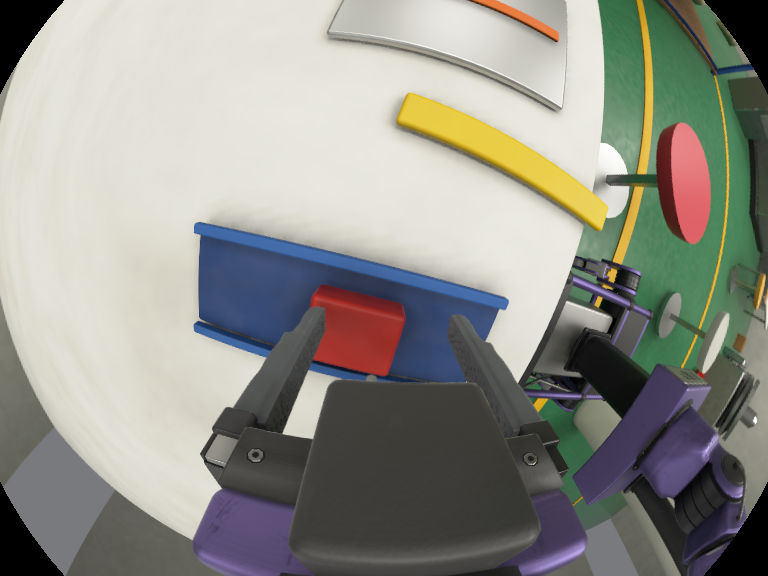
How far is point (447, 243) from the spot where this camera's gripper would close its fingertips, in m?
0.086

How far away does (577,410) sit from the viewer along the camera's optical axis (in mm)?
1318

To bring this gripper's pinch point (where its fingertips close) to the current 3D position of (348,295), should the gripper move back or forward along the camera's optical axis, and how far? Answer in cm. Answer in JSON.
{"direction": "forward", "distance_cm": 2.6}

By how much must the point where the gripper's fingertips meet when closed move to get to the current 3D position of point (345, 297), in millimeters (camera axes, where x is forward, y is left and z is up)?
(21, 30, 16)

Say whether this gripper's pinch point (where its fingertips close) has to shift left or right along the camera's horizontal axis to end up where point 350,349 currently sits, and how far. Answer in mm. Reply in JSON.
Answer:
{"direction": "left", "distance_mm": 27}

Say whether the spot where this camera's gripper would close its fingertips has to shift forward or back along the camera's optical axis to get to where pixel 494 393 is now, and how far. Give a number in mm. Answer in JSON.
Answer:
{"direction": "back", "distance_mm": 77}

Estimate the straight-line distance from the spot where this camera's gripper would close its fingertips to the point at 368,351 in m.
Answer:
0.037

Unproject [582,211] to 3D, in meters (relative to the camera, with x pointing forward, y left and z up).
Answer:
(0.182, -0.183, 0.070)

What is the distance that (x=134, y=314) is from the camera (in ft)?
0.746

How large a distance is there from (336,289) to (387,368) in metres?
0.073

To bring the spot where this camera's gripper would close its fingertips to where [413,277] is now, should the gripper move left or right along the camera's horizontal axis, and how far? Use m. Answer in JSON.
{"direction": "right", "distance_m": 0.020}

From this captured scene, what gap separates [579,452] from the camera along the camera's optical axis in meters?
1.524

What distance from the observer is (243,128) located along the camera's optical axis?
172 millimetres

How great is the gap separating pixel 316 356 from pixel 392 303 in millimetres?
73

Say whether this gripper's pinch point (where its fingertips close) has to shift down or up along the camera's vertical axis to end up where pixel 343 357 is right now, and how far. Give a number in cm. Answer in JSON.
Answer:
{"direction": "down", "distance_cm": 3.1}

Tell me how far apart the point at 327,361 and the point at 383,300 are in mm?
65

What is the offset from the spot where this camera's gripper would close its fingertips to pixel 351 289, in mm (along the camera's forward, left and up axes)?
(40, 28, 22)

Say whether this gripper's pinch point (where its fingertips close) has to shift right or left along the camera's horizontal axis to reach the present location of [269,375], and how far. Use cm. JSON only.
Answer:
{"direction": "left", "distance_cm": 4.7}

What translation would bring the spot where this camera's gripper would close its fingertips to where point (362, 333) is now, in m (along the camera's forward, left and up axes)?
(0.019, 0.018, -0.010)

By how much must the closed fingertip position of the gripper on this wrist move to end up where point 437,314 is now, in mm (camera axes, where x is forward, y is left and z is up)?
(47, -43, 0)
